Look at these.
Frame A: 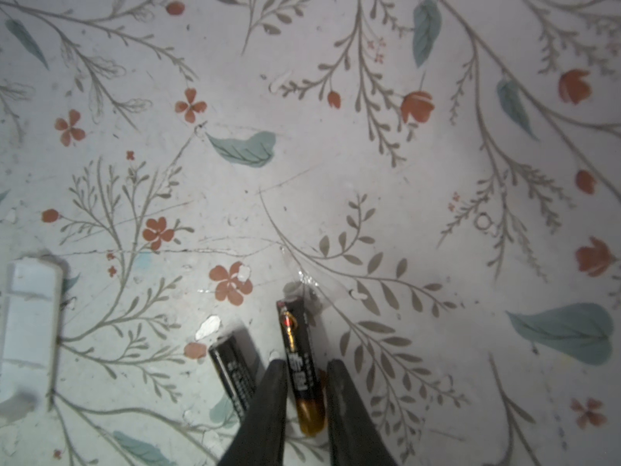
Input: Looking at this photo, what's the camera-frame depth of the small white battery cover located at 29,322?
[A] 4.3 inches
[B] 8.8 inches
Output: [A]
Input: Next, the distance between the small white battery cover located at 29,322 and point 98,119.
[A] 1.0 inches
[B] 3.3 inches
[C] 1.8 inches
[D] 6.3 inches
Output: [B]
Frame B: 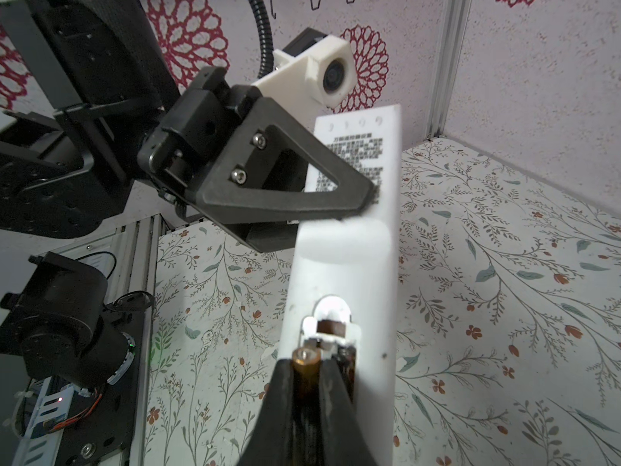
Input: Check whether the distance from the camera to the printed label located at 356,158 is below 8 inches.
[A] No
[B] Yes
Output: [B]
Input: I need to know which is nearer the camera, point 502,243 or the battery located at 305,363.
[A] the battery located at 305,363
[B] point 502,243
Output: [A]
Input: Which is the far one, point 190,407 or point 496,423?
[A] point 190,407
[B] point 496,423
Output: [A]
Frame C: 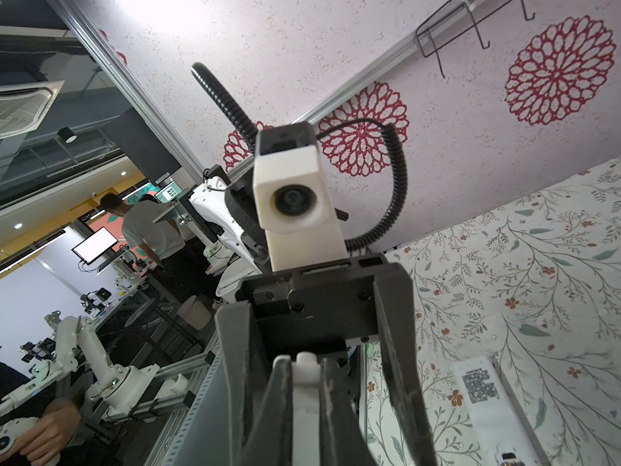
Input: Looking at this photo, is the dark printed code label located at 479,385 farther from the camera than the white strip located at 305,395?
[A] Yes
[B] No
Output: [A]
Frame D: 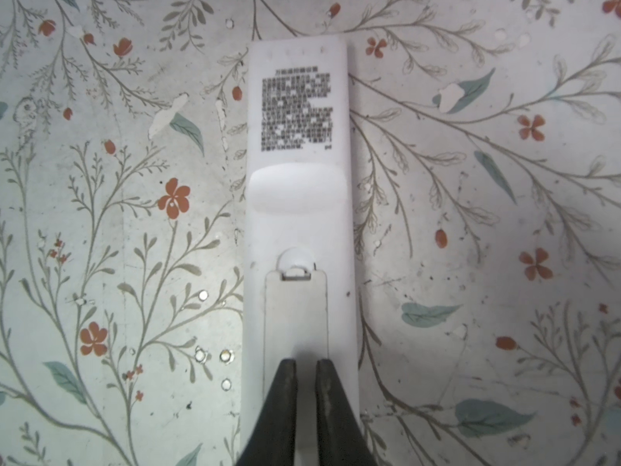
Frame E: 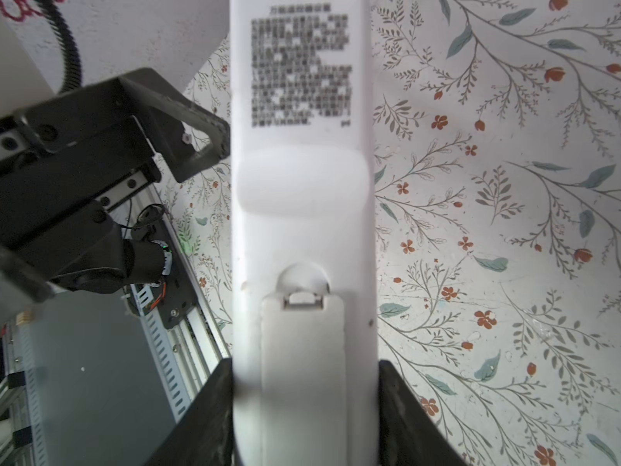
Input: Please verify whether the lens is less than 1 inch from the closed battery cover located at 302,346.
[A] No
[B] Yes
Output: [A]
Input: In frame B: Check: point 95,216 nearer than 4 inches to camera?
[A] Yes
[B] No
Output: [B]
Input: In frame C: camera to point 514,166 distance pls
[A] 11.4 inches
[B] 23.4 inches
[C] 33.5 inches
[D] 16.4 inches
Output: [B]
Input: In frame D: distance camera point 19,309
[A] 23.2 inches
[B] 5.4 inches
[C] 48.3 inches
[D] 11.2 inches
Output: [B]
